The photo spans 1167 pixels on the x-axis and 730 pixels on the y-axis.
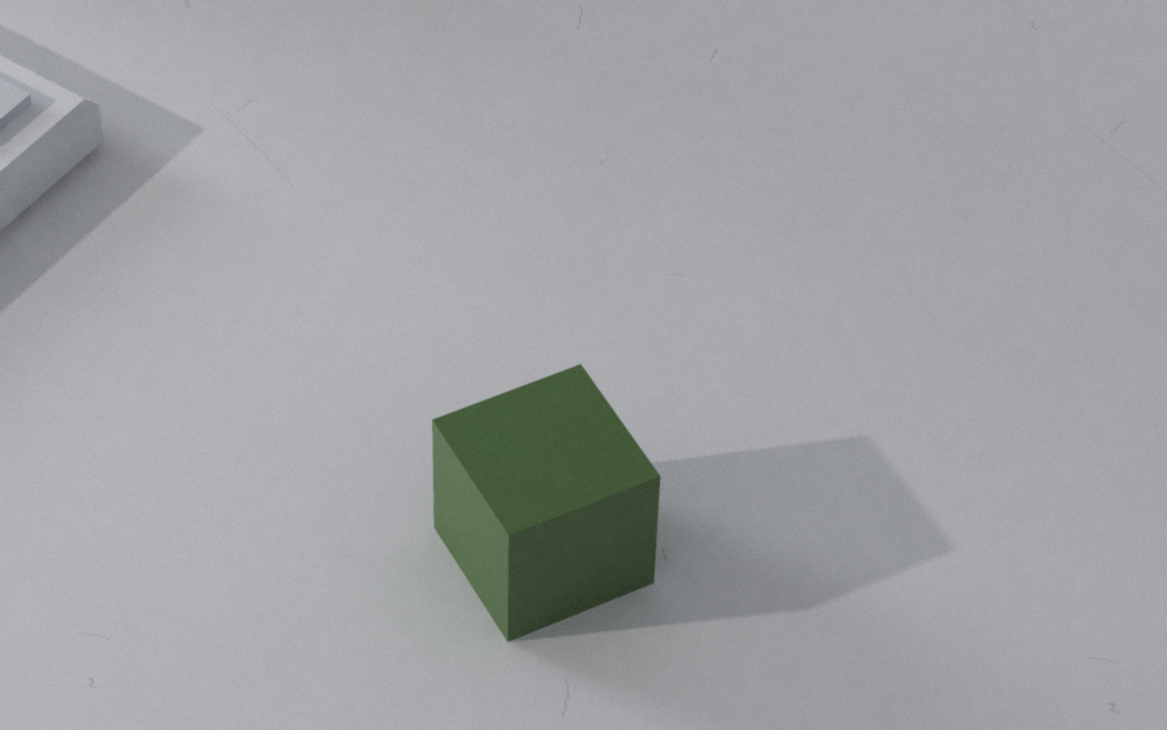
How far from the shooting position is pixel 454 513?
602 millimetres

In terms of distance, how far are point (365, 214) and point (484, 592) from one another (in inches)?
4.07

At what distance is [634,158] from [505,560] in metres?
0.129

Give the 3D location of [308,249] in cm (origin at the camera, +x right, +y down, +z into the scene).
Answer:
(-5.5, -2.3, 66.5)

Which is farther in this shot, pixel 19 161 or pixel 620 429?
pixel 19 161

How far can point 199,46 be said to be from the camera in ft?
2.313

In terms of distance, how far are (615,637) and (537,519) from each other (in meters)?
0.033

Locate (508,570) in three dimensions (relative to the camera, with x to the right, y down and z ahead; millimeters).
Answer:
(-13, 36, 585)

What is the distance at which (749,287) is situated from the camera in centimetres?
66.1

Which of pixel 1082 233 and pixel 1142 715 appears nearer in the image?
pixel 1142 715

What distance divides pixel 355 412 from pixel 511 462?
0.057 m

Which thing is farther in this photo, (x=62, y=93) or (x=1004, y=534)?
(x=62, y=93)

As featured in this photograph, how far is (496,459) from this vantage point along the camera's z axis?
58.9cm

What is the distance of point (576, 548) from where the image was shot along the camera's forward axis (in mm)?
590

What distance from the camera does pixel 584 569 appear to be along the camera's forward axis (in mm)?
596

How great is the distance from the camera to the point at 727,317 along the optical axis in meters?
0.655

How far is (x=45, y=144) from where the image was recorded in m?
0.666
